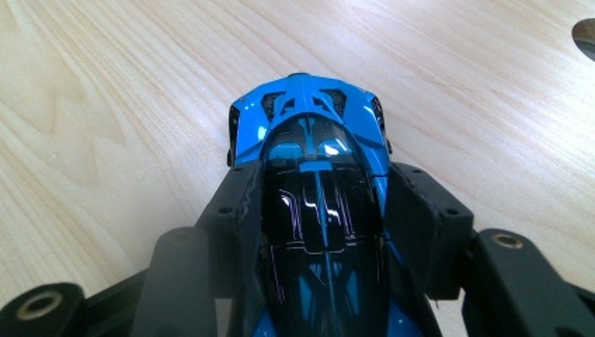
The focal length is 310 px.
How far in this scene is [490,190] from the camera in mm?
143

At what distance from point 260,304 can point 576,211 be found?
151 mm

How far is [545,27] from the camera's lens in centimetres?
19.7

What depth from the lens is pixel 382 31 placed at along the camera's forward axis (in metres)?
0.191

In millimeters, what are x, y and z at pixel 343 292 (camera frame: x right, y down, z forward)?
(12, 32, 79)

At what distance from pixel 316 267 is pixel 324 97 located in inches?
2.75

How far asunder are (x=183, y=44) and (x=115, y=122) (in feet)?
0.204

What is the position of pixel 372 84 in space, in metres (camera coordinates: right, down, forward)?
(0.042, -0.046, 0.170)

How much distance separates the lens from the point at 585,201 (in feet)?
0.466

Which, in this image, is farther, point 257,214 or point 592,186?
point 592,186

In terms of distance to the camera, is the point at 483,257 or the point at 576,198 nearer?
the point at 483,257

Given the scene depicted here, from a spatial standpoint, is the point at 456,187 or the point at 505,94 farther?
the point at 505,94

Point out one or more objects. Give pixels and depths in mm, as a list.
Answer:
- toy car [309, 120]: 114 mm
- counter [105, 104]: 159 mm

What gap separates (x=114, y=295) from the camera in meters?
0.059

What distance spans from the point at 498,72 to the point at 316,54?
0.108 meters

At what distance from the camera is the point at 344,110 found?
121 millimetres

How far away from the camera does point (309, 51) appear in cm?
18.1

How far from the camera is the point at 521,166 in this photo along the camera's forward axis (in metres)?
0.150
